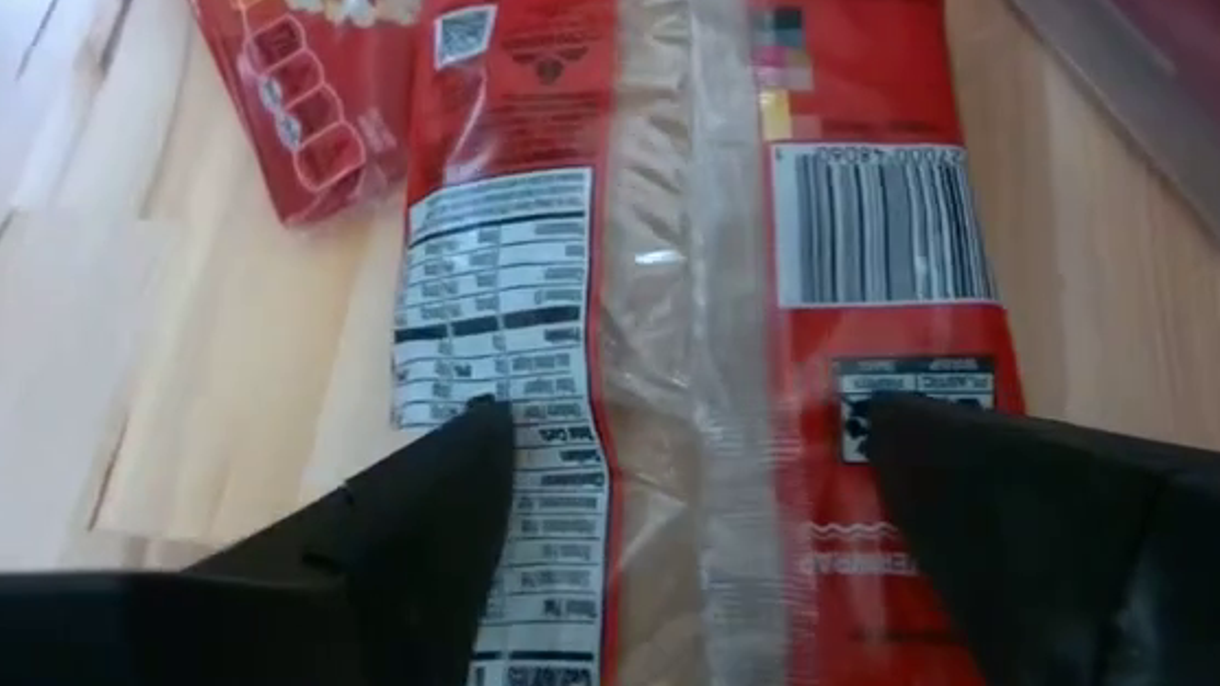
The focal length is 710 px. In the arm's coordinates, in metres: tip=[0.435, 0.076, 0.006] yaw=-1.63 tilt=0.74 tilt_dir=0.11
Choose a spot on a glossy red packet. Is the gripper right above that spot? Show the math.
Glossy red packet: pixel (697, 255)
Where the gripper would land: (689, 430)
Gap right in the image ≈ 0.003 m
Gap up in the image ≈ 0.026 m
Image right, in the arm's axes = (cos(yaw), sin(yaw)) = (cos(-1.63), sin(-1.63)) = (-0.059, -0.998)
Image up, in the arm's axes = (-sin(yaw), cos(yaw)) = (0.998, -0.059)
Move = gap right × image right + gap up × image up = 0.003 × (-0.059, -0.998) + 0.026 × (0.998, -0.059) = (0.026, -0.005) m
New position = tip + move = (0.435, 0.076) + (0.026, -0.005) = (0.461, 0.071) m
Distance to move = √(0.026² + (-0.005)²) = 0.026 m
Lined up (within 0.02 m)? 0.026 ≥ 0.02, so no
